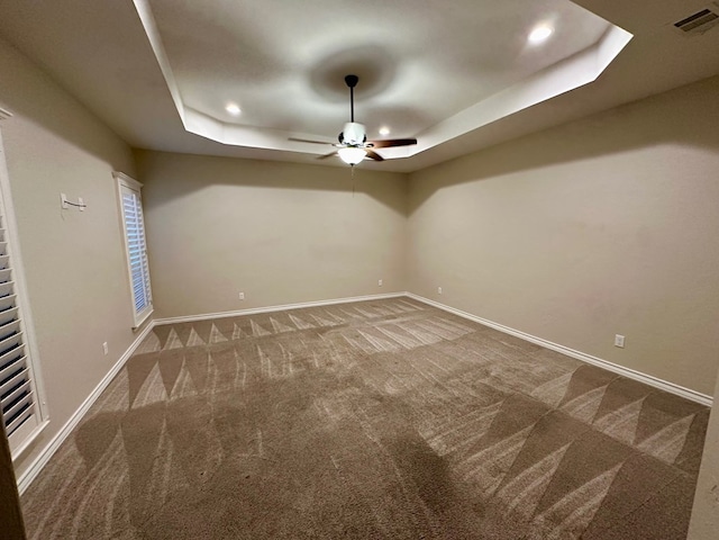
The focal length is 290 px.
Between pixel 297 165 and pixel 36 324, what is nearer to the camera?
pixel 36 324

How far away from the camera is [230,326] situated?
4.45 m

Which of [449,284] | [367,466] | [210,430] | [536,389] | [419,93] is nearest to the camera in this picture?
[367,466]

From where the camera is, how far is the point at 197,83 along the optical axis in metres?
2.95

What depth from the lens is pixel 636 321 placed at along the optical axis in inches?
113

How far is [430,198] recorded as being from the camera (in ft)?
18.2

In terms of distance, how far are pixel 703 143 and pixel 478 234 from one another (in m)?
2.42

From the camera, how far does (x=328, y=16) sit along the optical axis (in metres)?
2.08

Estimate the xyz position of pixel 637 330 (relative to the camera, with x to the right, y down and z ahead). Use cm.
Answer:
(270, 58, 286)

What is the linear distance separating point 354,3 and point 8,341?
296 cm

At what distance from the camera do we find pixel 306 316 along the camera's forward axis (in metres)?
4.97

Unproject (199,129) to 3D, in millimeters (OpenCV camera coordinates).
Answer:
(-1971, -1722, 3631)

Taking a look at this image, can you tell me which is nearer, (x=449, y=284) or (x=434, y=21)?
(x=434, y=21)

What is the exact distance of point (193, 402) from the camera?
2.55 meters

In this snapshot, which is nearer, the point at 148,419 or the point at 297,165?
the point at 148,419

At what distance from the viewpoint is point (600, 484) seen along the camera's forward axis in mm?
1728

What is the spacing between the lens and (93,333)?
2.67 m

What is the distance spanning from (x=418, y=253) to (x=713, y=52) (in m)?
4.35

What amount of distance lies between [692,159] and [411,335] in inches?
126

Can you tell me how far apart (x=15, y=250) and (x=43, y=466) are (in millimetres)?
1368

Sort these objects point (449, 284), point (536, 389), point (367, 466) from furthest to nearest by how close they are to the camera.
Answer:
point (449, 284), point (536, 389), point (367, 466)

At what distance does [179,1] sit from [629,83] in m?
3.47

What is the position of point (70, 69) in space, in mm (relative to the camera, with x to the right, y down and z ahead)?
(-2117, -1467, 2158)
